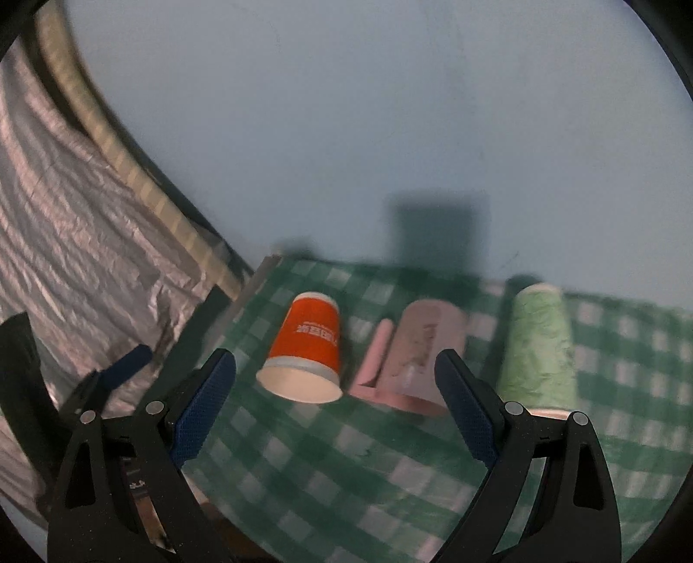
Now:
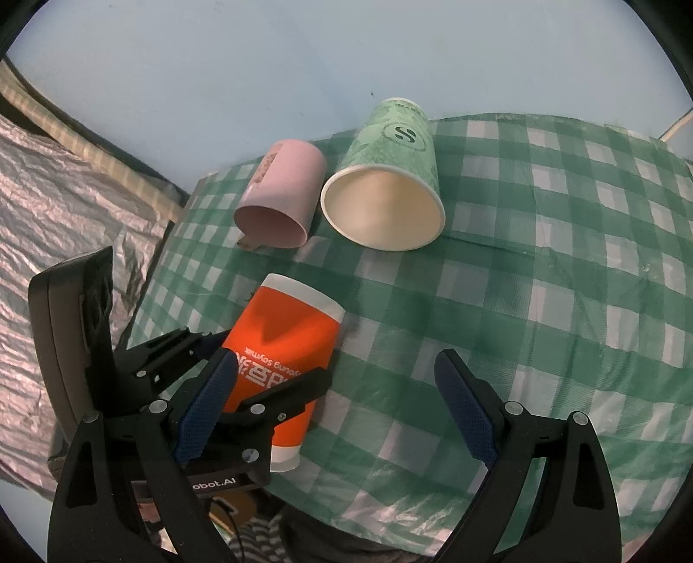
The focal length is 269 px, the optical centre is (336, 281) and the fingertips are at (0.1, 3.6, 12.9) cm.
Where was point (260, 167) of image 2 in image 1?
[417, 338]
